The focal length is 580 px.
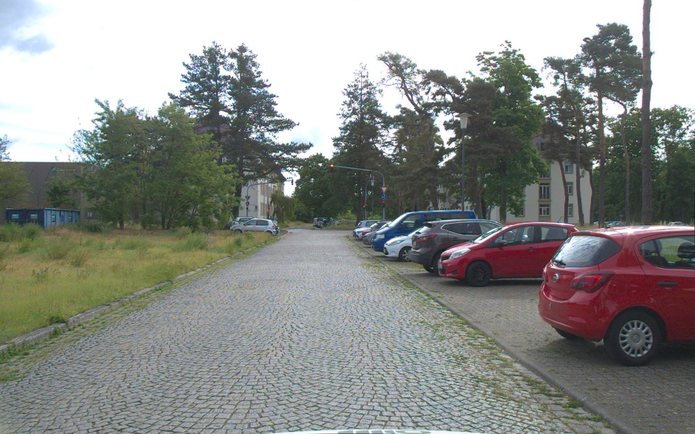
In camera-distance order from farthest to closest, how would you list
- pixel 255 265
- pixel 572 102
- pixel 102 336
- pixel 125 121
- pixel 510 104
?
pixel 572 102 > pixel 510 104 > pixel 125 121 > pixel 255 265 > pixel 102 336

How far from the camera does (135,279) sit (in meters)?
13.6

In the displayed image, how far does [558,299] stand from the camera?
7.22 metres

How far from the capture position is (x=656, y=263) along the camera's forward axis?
6.55 metres

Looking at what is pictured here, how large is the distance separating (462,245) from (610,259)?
8063 mm

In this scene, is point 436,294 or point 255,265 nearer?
point 436,294

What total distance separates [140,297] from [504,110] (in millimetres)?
51042

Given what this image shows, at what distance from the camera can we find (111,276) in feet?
48.1

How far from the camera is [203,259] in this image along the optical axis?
19651 mm

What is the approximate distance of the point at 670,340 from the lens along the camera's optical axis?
661 centimetres

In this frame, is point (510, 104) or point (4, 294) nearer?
point (4, 294)

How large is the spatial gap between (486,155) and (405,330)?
4137 cm

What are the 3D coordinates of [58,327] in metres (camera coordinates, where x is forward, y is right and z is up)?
(8.27, -4.17, -1.54)

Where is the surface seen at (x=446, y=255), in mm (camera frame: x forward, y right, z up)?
(14702, 2343, -1002)

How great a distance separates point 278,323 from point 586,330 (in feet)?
13.8

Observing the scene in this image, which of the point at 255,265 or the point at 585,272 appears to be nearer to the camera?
the point at 585,272

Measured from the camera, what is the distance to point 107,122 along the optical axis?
1792 inches

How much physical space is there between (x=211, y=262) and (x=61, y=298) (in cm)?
1047

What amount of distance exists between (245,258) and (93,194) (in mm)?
25113

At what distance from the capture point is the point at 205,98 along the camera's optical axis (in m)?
63.5

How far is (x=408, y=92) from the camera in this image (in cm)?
6878

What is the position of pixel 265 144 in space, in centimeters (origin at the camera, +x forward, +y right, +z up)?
(6658, -1001, 746)

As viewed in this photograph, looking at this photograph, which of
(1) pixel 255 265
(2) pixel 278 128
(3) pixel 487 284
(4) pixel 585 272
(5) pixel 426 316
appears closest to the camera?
(4) pixel 585 272
